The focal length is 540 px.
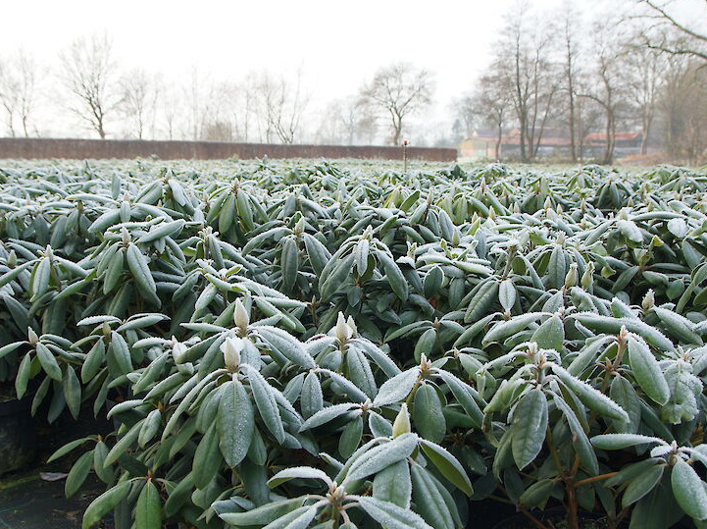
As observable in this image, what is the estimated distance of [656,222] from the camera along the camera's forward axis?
2.07 m

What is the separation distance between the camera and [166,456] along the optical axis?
44.9 inches

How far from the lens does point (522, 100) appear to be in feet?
104

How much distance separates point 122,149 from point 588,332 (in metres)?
21.5

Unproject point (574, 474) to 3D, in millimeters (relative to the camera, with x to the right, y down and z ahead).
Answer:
(436, 415, 1073)

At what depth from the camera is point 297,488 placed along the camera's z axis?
1.06 m

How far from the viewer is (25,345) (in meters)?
2.52

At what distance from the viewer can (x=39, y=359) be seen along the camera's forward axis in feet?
5.94

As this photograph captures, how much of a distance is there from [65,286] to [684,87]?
3116 cm

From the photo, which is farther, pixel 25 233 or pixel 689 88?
pixel 689 88

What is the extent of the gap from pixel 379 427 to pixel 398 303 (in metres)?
0.88

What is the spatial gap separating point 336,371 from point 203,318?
0.60m

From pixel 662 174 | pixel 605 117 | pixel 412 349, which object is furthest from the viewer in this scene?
pixel 605 117

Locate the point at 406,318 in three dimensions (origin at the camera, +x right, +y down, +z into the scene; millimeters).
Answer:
(170, 174, 1746)

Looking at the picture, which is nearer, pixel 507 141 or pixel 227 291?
pixel 227 291

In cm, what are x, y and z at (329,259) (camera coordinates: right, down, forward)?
(-8, -2, 191)

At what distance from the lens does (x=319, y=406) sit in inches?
42.8

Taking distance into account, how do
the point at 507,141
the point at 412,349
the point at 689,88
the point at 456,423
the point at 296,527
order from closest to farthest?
the point at 296,527, the point at 456,423, the point at 412,349, the point at 689,88, the point at 507,141

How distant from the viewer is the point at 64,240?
96.2 inches

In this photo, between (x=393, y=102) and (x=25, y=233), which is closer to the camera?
(x=25, y=233)

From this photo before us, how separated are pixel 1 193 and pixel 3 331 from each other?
1.25 meters

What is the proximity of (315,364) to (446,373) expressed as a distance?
0.27 m

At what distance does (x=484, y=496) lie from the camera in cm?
124
